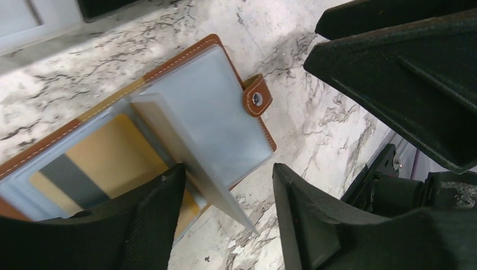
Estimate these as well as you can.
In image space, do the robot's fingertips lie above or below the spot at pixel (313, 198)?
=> above
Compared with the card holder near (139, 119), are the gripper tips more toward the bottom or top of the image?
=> bottom
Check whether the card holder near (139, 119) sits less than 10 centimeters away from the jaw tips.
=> yes
